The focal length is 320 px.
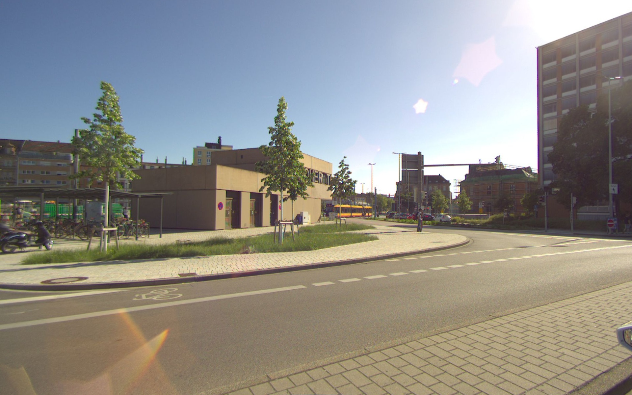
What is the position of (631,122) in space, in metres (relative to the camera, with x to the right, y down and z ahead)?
(36.53, -8.62, 37.83)

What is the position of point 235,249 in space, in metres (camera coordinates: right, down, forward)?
(-2.98, 1.70, 11.58)

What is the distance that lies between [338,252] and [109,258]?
280 inches

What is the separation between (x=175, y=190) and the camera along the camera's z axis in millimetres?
24782

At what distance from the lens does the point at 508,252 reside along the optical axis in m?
10.8

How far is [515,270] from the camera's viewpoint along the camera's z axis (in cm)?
771

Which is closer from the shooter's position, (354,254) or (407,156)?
(354,254)

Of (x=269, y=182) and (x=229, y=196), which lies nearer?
(x=269, y=182)

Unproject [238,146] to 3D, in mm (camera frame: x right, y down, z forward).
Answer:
(-8342, -5280, 33678)

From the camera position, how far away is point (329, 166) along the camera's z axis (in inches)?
1692

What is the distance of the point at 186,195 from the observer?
24.2m

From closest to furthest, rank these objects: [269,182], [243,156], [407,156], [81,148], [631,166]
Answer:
[81,148] → [269,182] → [407,156] → [243,156] → [631,166]

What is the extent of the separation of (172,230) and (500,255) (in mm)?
18729

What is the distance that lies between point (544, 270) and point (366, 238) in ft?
30.3

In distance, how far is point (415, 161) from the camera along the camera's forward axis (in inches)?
1035

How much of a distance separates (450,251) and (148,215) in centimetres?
2335

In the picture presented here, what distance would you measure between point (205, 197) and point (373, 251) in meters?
16.5

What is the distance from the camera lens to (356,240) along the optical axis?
15457 millimetres

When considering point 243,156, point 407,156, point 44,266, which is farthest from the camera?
point 243,156

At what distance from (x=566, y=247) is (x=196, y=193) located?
2197cm

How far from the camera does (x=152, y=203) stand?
25.8 m

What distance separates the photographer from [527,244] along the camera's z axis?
13563 mm

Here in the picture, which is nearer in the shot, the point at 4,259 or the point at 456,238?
the point at 4,259
